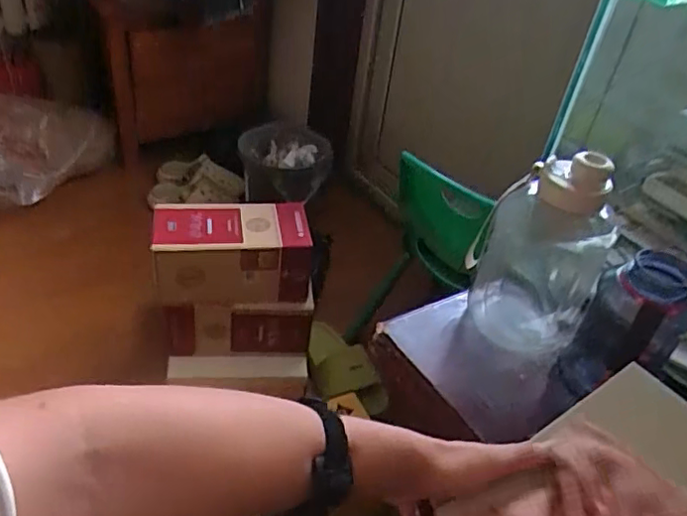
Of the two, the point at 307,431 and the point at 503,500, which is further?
the point at 503,500

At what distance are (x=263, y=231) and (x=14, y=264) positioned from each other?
0.825 meters

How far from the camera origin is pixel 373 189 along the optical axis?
144.1 cm

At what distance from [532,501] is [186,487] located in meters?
0.263

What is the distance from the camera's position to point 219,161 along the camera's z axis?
167.7cm

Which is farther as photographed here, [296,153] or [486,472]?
[296,153]

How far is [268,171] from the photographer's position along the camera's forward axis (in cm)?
139.4

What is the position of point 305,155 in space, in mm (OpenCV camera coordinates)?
(-96, -258, 1482)

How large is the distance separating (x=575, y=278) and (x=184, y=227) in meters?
0.653

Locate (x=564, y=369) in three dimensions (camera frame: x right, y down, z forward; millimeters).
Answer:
(251, 127, 692)

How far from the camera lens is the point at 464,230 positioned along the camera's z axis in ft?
3.262

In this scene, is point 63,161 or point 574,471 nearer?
point 574,471

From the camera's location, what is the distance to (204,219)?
102.9 cm

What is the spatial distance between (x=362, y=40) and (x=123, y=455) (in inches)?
68.13

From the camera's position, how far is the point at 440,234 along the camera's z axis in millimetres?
1026

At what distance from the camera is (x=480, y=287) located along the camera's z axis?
76.3 centimetres

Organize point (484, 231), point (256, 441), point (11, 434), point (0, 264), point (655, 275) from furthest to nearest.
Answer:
point (0, 264) > point (484, 231) > point (655, 275) > point (256, 441) > point (11, 434)

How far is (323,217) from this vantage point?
1.446 meters

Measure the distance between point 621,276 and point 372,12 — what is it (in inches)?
49.88

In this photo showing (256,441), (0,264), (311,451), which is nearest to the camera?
(256,441)

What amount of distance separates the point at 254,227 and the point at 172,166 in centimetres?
76.5

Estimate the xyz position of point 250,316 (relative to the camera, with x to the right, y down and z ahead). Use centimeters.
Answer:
(-17.8, 11.0, 111.1)

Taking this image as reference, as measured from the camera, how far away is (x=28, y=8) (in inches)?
59.63
